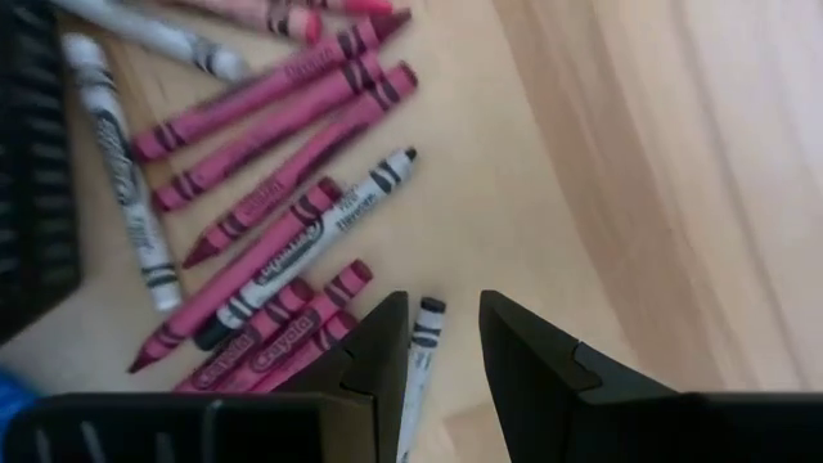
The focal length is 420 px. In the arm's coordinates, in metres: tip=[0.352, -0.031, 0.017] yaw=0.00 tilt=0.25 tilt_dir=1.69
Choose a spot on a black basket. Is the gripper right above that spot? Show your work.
Black basket: pixel (39, 217)
Where the gripper would land: (445, 283)
Error right in the picture ≈ -0.111 m
Error up in the picture ≈ 0.022 m
Picture right, in the arm's axes = (cos(yaw), sin(yaw)) = (cos(0.00), sin(0.00)) = (1.000, 0.000)
Picture up, in the arm's axes = (-sin(yaw), cos(yaw)) = (0.000, 1.000)
Move = error right × picture right + error up × picture up = -0.111 × (1.000, 0.000) + 0.022 × (0.000, 1.000) = (-0.111, 0.022) m
Goal = tip + move = (0.352, -0.031) + (-0.111, 0.022) = (0.241, -0.009) m
Distance to move = √((-0.111)² + 0.022²) = 0.113 m
Lined up (within 0.02 m)? 0.113 ≥ 0.02, so no
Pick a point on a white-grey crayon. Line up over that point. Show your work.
White-grey crayon: pixel (161, 36)
Where the gripper would land: (445, 283)
Error right in the picture ≈ -0.084 m
Error up in the picture ≈ 0.074 m
Picture right, in the arm's axes = (cos(yaw), sin(yaw)) = (cos(0.00), sin(0.00)) = (1.000, 0.000)
Picture up, in the arm's axes = (-sin(yaw), cos(yaw)) = (0.000, 1.000)
Move = error right × picture right + error up × picture up = -0.084 × (1.000, 0.000) + 0.074 × (0.000, 1.000) = (-0.084, 0.074) m
Goal = tip + move = (0.352, -0.031) + (-0.084, 0.074) = (0.268, 0.043) m
Distance to move = √((-0.084)² + 0.074²) = 0.112 m
Lined up already (within 0.02 m)? 0.112 ≥ 0.02, so no
